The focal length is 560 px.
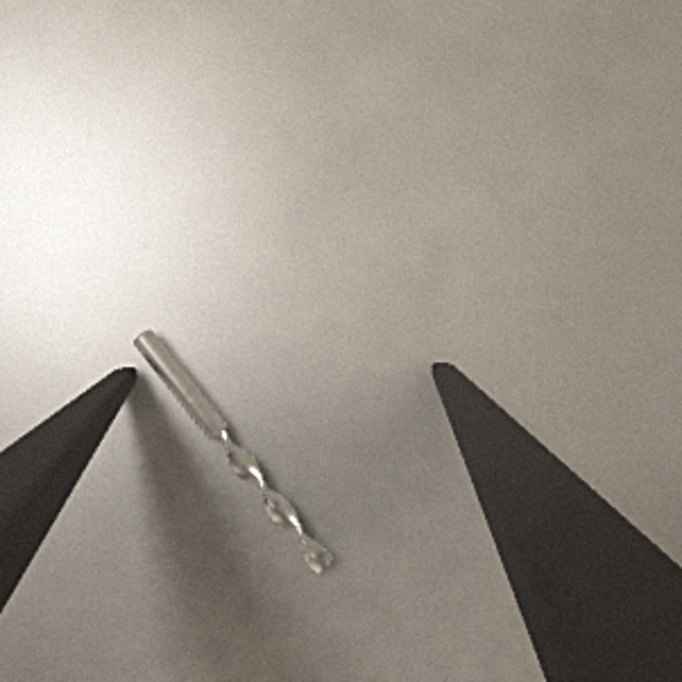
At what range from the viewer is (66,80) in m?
0.121

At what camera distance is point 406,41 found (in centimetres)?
12.5

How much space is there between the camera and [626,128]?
126mm

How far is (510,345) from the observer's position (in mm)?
122

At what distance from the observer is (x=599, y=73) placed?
127mm
